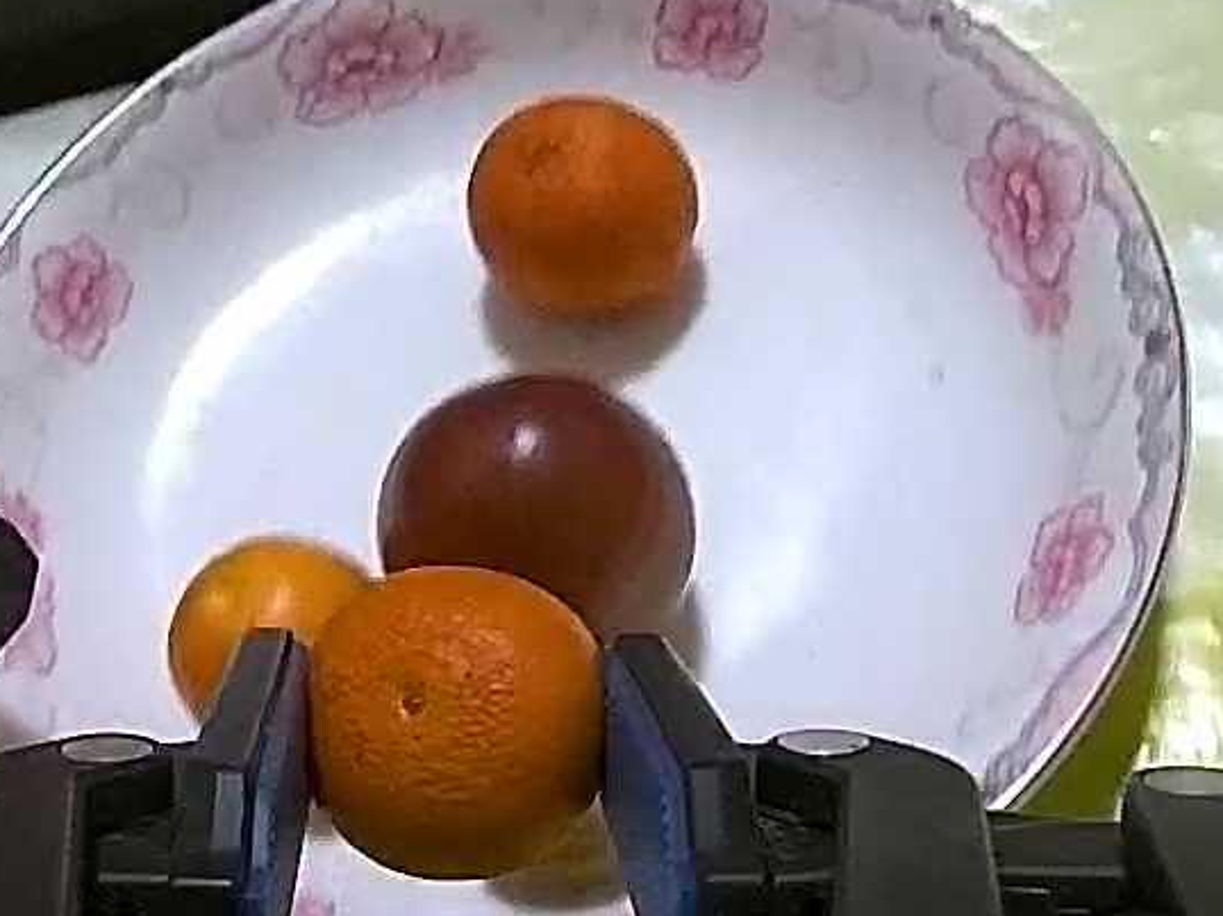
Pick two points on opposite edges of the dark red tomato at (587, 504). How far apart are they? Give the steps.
Physical size ≈ 4.0 cm
Edge pixels: (398, 447), (696, 538)
Size in pixels = sqrt((696 - 398)^2 + (538 - 447)^2) = 312 px
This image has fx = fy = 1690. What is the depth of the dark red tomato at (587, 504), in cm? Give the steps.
Depth = focal length * physical size / size in pixels = 1690 * 4.0 / 312 = 21.7 cm
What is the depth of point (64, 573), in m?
0.246
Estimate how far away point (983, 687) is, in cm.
19.8
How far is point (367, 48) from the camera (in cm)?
28.9
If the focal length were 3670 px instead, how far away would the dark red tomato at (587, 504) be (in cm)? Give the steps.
Depth = focal length * physical size / size in pixels = 3670 * 4.0 / 312 = 47.1 cm
